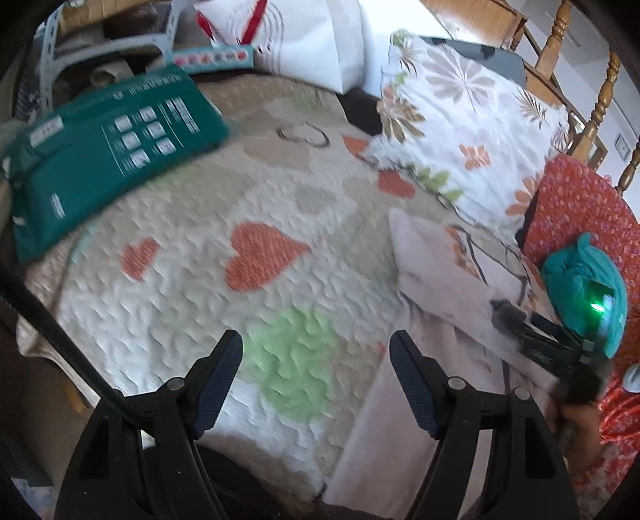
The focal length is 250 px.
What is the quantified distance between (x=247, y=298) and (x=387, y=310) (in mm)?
148

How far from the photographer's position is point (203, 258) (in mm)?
218

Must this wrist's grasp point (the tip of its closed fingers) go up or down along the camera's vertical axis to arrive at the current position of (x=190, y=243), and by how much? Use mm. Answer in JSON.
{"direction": "up", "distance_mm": 60}

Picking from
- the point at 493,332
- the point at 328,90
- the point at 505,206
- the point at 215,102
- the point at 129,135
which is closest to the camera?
the point at 129,135

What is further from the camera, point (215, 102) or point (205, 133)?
point (215, 102)

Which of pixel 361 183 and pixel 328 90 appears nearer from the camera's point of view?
pixel 361 183

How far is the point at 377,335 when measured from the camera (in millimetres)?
233

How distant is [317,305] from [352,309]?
0.04 meters

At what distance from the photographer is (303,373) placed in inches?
7.36

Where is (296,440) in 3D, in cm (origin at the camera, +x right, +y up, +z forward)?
(-1.5, -13.1, 15.5)

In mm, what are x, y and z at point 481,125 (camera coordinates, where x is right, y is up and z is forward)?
(351, 304, 367)

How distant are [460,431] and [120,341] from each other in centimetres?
22.7

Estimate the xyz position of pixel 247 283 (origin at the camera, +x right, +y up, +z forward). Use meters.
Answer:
(-0.063, -0.013, 0.219)

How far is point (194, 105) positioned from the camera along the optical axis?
27.8 cm

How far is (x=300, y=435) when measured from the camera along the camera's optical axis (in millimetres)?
157

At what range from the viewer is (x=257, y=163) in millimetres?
330

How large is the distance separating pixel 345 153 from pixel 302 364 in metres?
0.40

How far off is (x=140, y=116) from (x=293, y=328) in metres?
0.34

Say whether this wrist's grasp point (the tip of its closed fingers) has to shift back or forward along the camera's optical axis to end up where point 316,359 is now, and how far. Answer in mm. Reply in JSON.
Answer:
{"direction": "forward", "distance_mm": 67}

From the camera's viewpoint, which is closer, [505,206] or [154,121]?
[154,121]

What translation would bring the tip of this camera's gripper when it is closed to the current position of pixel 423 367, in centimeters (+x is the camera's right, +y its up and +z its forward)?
(4.0, -0.2, -5.0)

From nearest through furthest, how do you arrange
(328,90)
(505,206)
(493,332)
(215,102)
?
1. (493,332)
2. (215,102)
3. (505,206)
4. (328,90)

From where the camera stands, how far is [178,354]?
6.45 inches

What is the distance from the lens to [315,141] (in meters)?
0.43

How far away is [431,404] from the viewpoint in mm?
65

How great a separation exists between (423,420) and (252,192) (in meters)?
0.29

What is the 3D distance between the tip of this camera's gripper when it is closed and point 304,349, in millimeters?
77
